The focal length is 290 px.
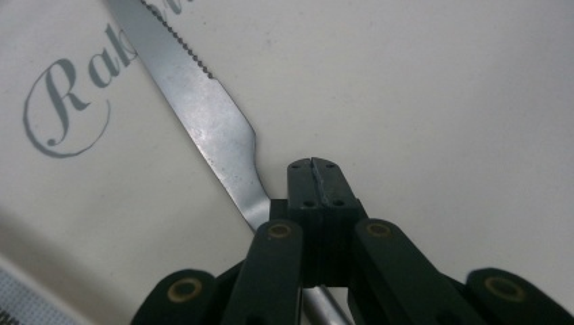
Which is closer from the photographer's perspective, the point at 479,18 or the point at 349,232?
the point at 349,232

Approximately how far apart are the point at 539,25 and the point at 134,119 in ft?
0.616

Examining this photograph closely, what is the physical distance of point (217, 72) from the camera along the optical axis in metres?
0.117

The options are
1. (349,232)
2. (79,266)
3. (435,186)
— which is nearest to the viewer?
(349,232)

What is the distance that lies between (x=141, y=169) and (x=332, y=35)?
0.309ft

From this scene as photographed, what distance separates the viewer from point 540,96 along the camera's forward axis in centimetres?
13.4

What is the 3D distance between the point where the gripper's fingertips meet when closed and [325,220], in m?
0.039

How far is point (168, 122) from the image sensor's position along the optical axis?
0.111 meters

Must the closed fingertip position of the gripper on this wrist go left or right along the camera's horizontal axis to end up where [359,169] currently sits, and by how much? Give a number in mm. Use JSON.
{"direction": "right", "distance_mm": 19}

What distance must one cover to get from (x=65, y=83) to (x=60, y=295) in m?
0.074

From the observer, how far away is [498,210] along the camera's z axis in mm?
123

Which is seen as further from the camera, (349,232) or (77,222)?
(77,222)

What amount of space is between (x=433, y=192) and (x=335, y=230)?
6.5 cm

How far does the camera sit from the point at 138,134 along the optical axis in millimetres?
109

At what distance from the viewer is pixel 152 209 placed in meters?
0.105

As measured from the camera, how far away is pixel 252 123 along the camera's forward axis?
0.378 ft

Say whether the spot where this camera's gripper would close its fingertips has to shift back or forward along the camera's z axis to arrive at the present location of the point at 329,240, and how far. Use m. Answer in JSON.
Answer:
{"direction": "back", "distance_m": 0.037}

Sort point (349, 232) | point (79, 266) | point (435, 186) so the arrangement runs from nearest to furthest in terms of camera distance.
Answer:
point (349, 232) < point (79, 266) < point (435, 186)

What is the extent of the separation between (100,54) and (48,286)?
0.083 m

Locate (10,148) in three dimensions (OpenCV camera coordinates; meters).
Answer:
(-0.097, -0.005, 0.102)

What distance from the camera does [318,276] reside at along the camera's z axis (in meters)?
0.079

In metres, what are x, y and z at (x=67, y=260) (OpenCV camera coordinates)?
(-0.073, 0.033, 0.097)

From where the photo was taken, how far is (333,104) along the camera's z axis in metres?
0.121

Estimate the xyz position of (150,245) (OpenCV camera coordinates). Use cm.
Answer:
(-4.8, 2.9, 10.3)

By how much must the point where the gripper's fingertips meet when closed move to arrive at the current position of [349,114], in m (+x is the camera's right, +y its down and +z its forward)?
(0.016, -0.027, 0.008)

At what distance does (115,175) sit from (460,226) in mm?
135

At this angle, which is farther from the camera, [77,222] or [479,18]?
[479,18]
